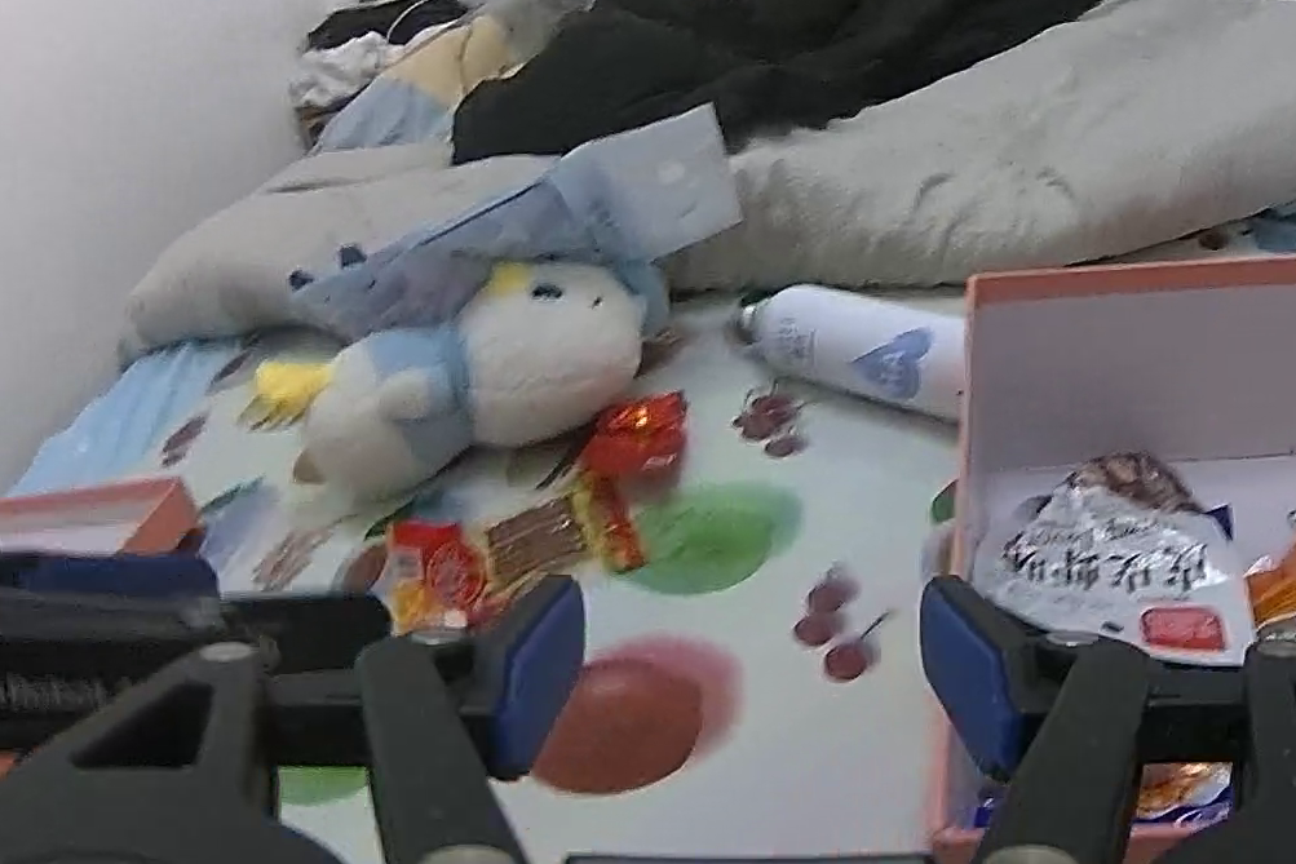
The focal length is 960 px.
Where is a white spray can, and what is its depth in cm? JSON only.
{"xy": [862, 345], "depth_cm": 55.9}
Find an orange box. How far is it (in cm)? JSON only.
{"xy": [1286, 380], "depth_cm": 43.4}
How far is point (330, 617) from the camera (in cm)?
19.2
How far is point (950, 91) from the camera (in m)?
0.797
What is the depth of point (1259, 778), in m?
0.063
